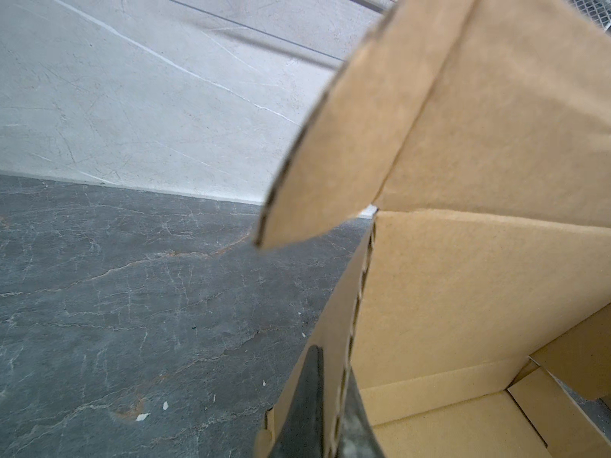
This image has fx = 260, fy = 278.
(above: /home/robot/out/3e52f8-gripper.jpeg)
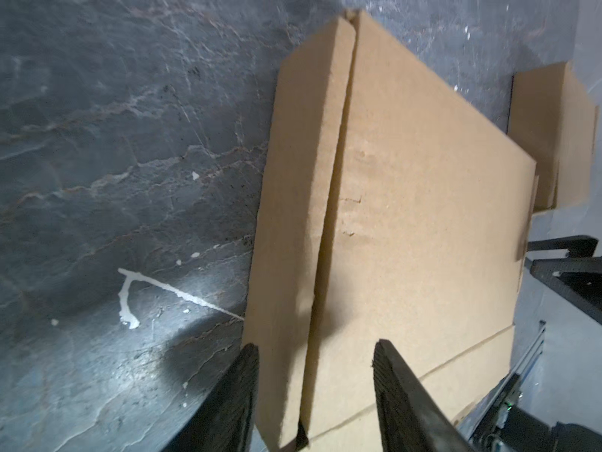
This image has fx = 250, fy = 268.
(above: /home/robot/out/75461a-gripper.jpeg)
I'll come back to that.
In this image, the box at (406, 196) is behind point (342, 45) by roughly 3.1 centimetres.
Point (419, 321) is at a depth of 14.0 centimetres.
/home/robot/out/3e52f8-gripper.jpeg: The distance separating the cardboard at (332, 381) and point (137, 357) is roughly 22.1 centimetres.
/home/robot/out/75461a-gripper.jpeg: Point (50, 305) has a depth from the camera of 10.0 centimetres.
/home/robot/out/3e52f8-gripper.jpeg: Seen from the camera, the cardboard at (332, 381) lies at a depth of 7.1 centimetres.
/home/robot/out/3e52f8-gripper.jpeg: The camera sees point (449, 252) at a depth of 9.0 centimetres.
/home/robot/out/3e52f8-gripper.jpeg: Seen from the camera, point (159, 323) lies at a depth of 25.3 centimetres.
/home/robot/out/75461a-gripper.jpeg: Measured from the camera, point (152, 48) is 10.2 centimetres away.
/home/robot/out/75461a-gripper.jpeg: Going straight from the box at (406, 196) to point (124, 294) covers 13.0 centimetres.
